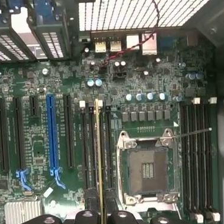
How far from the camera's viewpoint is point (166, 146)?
0.976 feet

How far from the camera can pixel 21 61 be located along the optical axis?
281 mm

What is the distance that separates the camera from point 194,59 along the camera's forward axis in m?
0.311

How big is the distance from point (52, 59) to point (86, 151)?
0.394 ft

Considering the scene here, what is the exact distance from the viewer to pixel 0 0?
17.2 cm

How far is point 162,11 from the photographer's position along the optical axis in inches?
9.01

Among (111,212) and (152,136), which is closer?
(111,212)

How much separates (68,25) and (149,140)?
6.49 inches

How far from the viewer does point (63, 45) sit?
0.771 feet

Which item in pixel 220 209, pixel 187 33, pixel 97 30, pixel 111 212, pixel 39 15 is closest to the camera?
pixel 111 212

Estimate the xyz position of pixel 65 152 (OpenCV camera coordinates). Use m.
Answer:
(-0.057, 0.050, 0.288)

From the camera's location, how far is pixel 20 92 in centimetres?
28.3

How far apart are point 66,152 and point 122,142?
71 millimetres

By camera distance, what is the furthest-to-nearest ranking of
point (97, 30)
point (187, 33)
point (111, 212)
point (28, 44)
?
point (187, 33)
point (97, 30)
point (28, 44)
point (111, 212)

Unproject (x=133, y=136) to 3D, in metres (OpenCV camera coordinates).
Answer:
(0.026, 0.031, 0.298)

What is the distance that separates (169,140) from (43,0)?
8.30 inches

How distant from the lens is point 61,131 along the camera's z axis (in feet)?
0.944

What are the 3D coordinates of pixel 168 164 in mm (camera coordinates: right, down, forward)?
(70, 66, 301)

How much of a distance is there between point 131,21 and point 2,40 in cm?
12.7

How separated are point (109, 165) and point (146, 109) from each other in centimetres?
8.4

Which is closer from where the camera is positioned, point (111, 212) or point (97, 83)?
point (111, 212)

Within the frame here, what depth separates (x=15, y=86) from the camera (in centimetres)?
28.3

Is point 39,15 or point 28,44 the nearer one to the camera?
point 39,15
